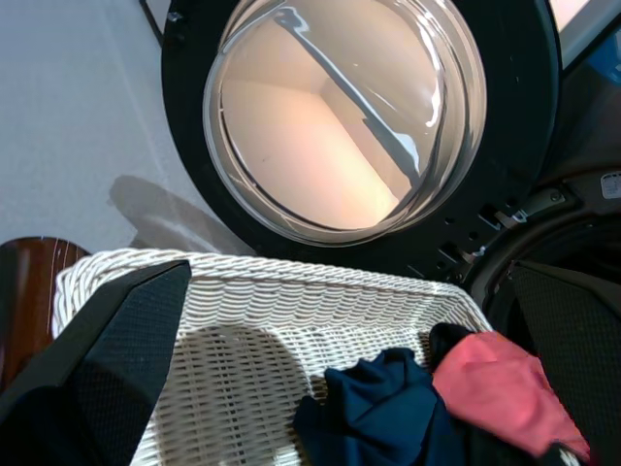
[request] Give me the depth of the spot at 46,128. Tell me briefly.
[reply] 0.748 meters.
[request] If I'm looking through this camera, how far away is the spot at 118,123? Tell me briefly.
[reply] 0.860 meters or so.
[request] Let me know the depth of the spot at 175,72. Tell me briefly.
[reply] Close to 0.451 meters.
[request] I'd like the distance from the camera to the spot at 599,362. Tell me briefly.
[reply] About 0.074 meters.
[request] Please tell me the depth of the spot at 106,348 as seen from the camera. Tell me briefly.
[reply] Roughly 0.070 meters.
